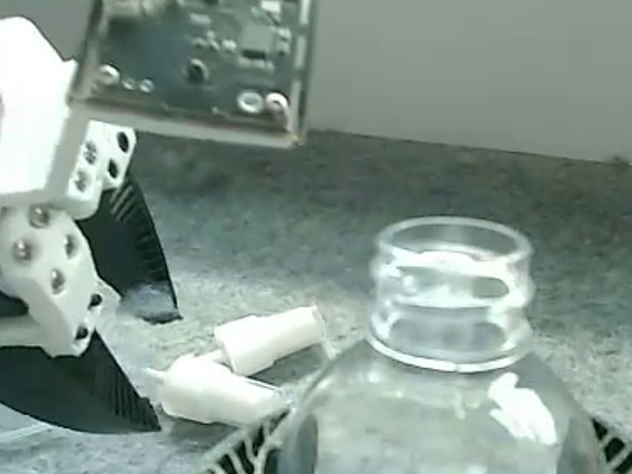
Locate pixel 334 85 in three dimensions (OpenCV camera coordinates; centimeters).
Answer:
(1.2, -9.6, 48.7)

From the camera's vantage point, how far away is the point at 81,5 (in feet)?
1.736

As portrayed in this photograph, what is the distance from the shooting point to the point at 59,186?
172 millimetres

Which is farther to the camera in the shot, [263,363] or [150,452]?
[263,363]

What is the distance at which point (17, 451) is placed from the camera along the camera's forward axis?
0.939ft

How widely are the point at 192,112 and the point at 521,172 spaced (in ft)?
1.045

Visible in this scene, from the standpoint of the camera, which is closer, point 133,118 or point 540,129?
point 133,118

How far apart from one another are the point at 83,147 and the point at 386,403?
0.393 feet

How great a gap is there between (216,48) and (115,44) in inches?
0.76

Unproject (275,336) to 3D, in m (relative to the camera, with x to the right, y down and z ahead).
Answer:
(-0.016, 0.040, 0.306)

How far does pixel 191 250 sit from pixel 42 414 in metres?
0.190

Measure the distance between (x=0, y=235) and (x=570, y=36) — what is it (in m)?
0.339

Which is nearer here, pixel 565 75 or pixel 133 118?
pixel 133 118

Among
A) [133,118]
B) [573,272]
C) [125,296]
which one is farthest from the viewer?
[573,272]

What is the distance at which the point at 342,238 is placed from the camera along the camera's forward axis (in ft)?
1.291

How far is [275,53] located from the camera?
0.511 ft

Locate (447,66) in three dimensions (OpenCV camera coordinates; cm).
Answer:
(7.8, -10.1, 45.3)

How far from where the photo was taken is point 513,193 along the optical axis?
1.373 feet

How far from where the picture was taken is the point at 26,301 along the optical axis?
0.180 metres

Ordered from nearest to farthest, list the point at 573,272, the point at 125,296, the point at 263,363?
the point at 125,296 < the point at 263,363 < the point at 573,272

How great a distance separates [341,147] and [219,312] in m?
0.171

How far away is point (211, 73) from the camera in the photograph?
15.4 cm

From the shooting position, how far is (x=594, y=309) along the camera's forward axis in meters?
0.329
